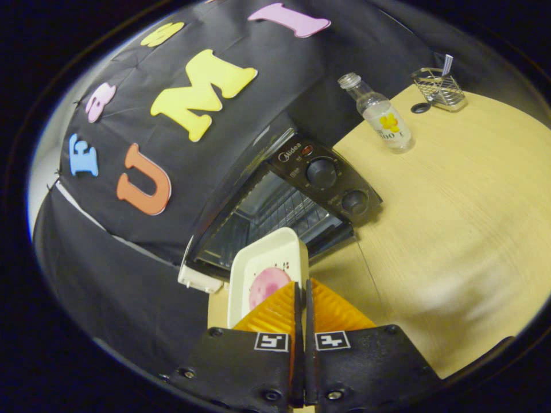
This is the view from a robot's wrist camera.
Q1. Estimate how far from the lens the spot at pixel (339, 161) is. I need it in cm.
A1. about 20.6 centimetres

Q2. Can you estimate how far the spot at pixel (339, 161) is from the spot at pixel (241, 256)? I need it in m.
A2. about 0.188 metres

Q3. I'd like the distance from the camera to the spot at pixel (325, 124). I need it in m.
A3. about 0.548 metres

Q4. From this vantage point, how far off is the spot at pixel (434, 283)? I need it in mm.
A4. about 134 millimetres

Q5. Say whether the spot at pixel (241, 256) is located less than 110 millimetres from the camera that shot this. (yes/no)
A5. no

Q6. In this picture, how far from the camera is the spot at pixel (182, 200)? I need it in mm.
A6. about 709 millimetres

